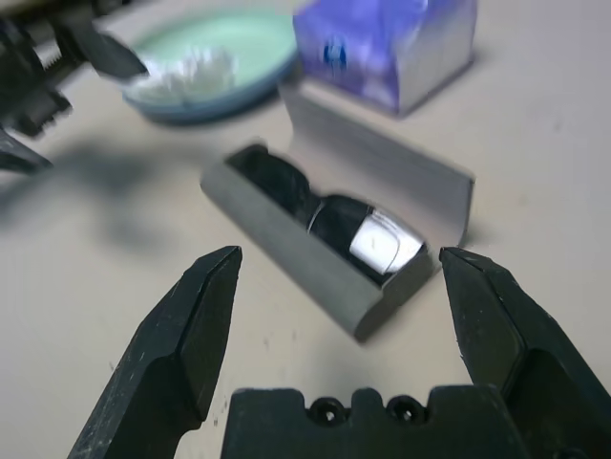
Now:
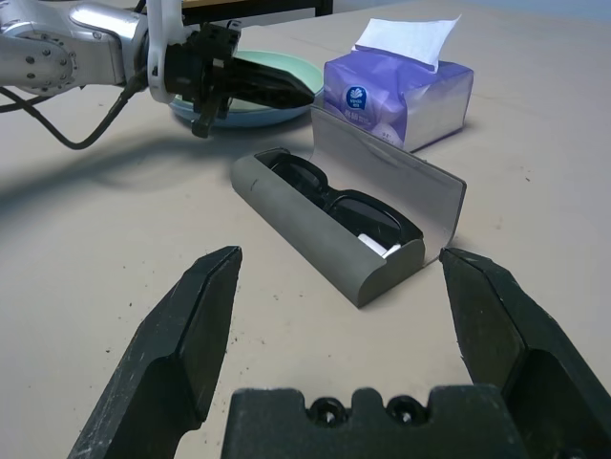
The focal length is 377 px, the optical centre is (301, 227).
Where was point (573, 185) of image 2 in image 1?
out of view
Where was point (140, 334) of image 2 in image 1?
on the gripper
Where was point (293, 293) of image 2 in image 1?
[284, 333]
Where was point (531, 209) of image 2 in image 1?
[562, 169]
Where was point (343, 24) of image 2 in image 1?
out of view
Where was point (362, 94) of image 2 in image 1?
[340, 54]
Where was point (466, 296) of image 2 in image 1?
on the gripper
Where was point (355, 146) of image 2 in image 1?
[336, 133]
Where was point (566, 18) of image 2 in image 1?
out of view
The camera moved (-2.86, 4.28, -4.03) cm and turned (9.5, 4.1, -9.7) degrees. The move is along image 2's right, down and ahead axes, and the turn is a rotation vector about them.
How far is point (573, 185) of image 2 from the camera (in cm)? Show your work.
Same point in image 1: out of view, so can't triangulate
Depth by eye ≈ 30.8 cm
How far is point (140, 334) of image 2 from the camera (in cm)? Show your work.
Same point in image 1: it moves with the camera, so can't triangulate
Depth by eye ≈ 8.0 cm
